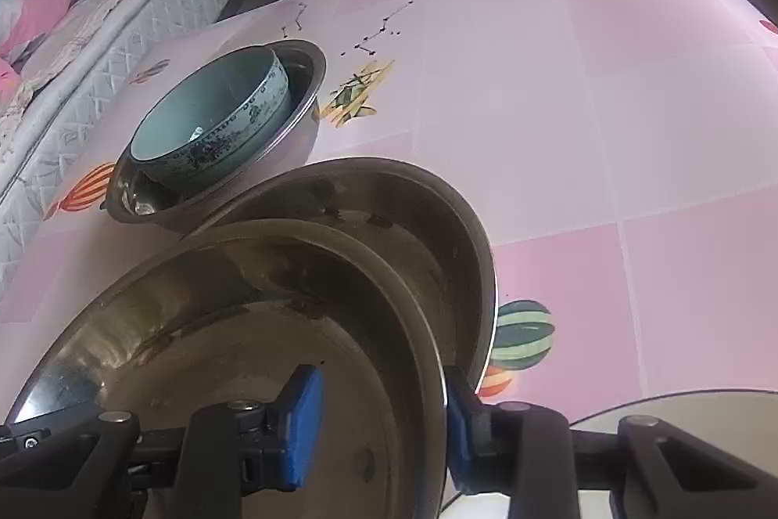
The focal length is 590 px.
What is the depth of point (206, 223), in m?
0.306
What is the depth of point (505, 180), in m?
0.274
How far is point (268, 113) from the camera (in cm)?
33.3
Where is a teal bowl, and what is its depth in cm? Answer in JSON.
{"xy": [179, 151], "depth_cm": 31.8}
